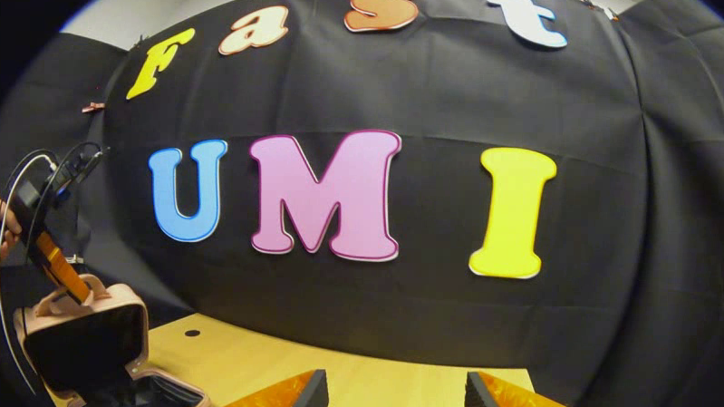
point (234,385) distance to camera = 50.0 centimetres
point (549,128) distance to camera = 52.3 centimetres
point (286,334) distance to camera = 71.9 centimetres
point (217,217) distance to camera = 72.3 centimetres
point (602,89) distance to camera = 48.1 centimetres
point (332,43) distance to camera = 65.6 centimetres
